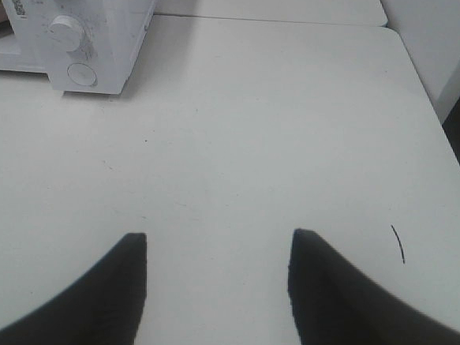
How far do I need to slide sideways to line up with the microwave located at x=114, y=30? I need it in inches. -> Left by 4.5 inches
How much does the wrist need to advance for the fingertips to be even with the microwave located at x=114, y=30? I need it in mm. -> Around 398 millimetres
